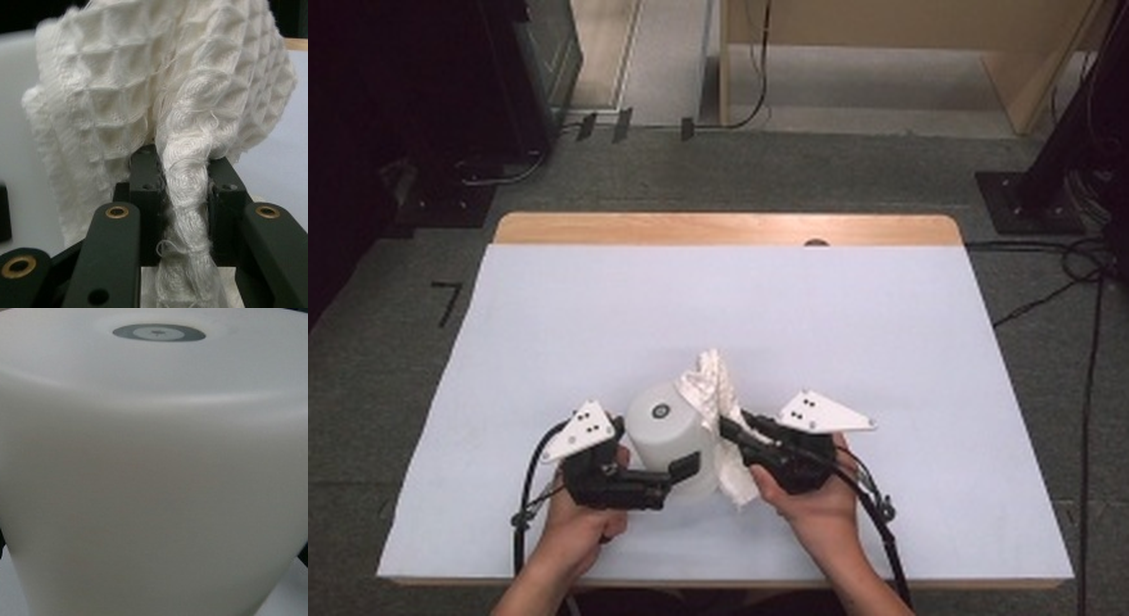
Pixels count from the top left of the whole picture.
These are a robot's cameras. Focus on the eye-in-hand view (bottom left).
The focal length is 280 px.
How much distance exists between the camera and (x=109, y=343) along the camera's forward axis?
0.060 metres

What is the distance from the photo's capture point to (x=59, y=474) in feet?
0.157

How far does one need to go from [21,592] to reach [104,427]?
0.146m

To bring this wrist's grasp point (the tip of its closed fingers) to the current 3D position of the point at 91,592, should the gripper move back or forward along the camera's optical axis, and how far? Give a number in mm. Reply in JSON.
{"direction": "back", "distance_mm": 46}

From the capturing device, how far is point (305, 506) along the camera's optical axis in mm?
60

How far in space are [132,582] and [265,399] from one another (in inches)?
1.79

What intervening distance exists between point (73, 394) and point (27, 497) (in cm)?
2.5

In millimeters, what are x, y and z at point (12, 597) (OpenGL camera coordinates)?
(-78, -75, -142)

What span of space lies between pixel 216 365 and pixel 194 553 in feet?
0.121

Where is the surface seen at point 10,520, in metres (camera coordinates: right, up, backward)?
(-0.035, -0.014, -0.063)

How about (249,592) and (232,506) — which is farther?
(249,592)

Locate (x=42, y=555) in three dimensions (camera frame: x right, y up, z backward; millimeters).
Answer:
(-27, -22, -63)

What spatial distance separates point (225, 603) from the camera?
0.072 meters

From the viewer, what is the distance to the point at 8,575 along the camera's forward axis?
15.0 cm

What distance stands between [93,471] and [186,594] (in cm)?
3.9

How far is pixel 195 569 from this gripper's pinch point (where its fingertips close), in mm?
57

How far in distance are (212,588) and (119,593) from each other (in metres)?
0.021

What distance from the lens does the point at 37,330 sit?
62 mm

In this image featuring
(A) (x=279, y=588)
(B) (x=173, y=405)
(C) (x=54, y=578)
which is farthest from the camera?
(A) (x=279, y=588)

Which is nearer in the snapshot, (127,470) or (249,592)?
(127,470)

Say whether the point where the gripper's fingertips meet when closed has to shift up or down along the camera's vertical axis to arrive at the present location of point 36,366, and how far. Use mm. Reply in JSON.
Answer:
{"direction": "up", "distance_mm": 19}

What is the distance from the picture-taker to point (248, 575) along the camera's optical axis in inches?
2.69

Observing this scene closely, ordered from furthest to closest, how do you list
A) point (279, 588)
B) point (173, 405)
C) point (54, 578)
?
point (279, 588)
point (54, 578)
point (173, 405)

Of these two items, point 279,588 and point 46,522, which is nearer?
point 46,522

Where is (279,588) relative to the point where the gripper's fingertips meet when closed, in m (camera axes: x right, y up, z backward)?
(0.106, -0.099, -0.127)

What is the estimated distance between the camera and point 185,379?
49mm

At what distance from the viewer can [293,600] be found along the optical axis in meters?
0.236
